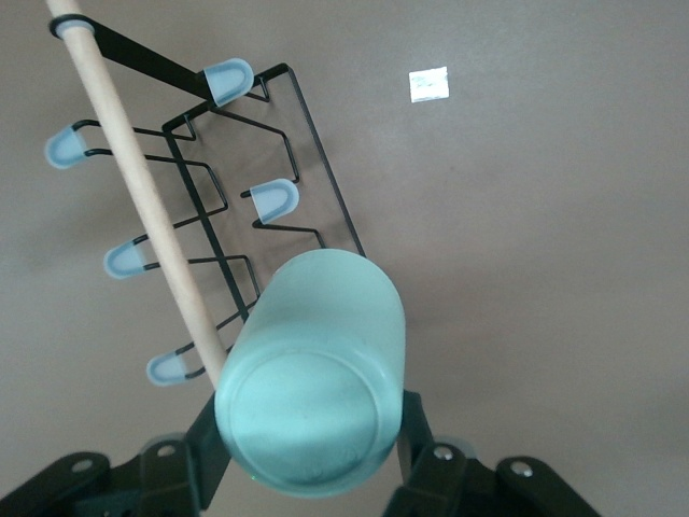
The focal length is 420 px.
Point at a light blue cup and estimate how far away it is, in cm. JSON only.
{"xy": [309, 392], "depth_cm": 11.9}
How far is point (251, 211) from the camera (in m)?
0.385
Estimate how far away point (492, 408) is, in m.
0.376
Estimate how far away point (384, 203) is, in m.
0.362
